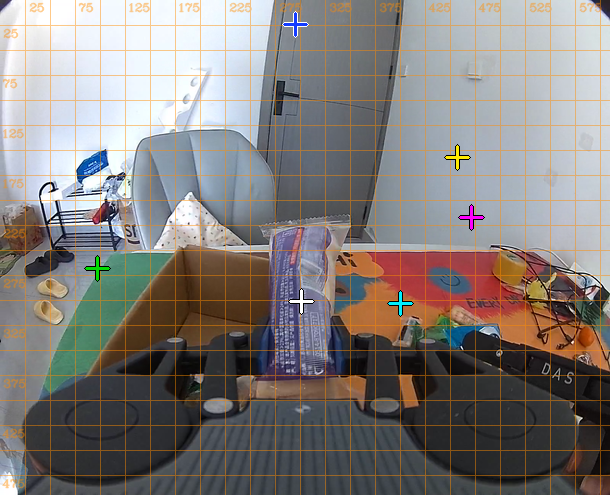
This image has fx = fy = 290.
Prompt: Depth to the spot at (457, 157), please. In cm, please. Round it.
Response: 114

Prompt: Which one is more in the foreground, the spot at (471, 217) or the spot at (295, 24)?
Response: spot at (471, 217)

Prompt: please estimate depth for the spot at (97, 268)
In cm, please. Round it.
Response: 149

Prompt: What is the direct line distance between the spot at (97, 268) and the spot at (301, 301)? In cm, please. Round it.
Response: 189

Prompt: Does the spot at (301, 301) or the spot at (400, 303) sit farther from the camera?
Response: spot at (400, 303)

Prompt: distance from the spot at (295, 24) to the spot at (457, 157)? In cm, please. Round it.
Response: 126

